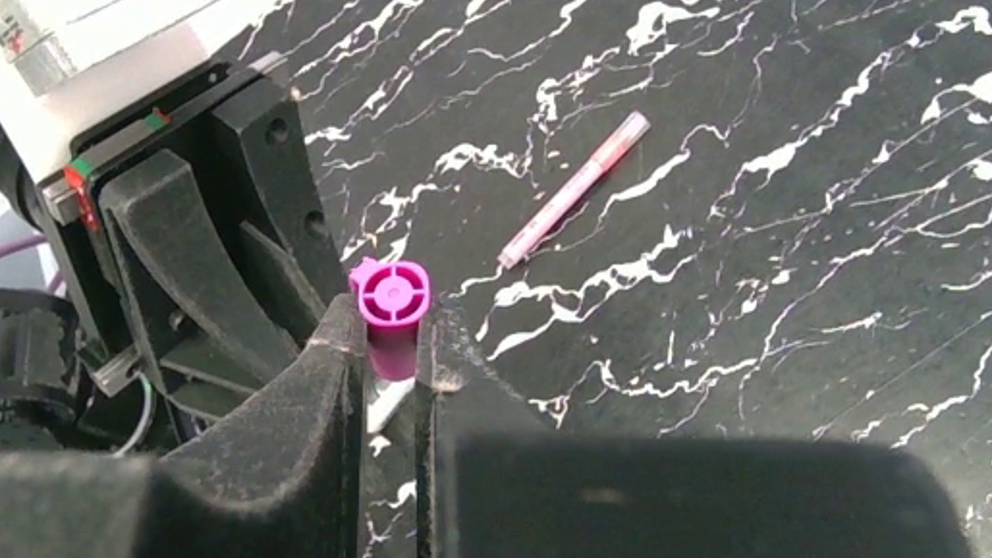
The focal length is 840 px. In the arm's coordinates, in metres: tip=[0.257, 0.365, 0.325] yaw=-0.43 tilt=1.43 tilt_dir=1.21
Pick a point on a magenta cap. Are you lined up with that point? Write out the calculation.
Magenta cap: at (390, 296)
Where the gripper would land if lowered straight down: (699, 556)
Offset right in the picture ≈ 0.006 m (measured parallel to the ground, though from here the point appears left of the landing spot)
Offset up in the picture ≈ -0.003 m
Picture right, in the arm's axes = (cos(yaw), sin(yaw)) = (cos(-0.43), sin(-0.43)) = (0.909, -0.417)
Picture up, in the arm's axes = (-sin(yaw), cos(yaw)) = (0.417, 0.909)
Move = offset right * picture right + offset up * picture up = 0.006 * (0.909, -0.417) + (-0.003) * (0.417, 0.909) = (0.004, -0.005) m
Goal = tip + move = (0.257, 0.365) + (0.004, -0.005) = (0.261, 0.360) m
Distance to move = sqrt(0.004^2 + (-0.005)^2) = 0.006 m
Lined up (within 0.02 m)? 0.006 < 0.02, so yes
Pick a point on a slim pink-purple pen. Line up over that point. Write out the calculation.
Slim pink-purple pen: at (574, 194)
Where the gripper would land if lowered straight down: (699, 556)
Offset right in the picture ≈ -0.038 m
Offset up in the picture ≈ 0.200 m
Picture right, in the arm's axes = (cos(yaw), sin(yaw)) = (cos(-0.43), sin(-0.43)) = (0.909, -0.417)
Picture up, in the arm's axes = (-sin(yaw), cos(yaw)) = (0.417, 0.909)
Move = offset right * picture right + offset up * picture up = -0.038 * (0.909, -0.417) + 0.200 * (0.417, 0.909) = (0.049, 0.198) m
Goal = tip + move = (0.257, 0.365) + (0.049, 0.198) = (0.306, 0.563) m
Distance to move = sqrt(0.049^2 + 0.198^2) = 0.204 m
Lined up before moving (within 0.02 m)? 0.204 >= 0.02, so no
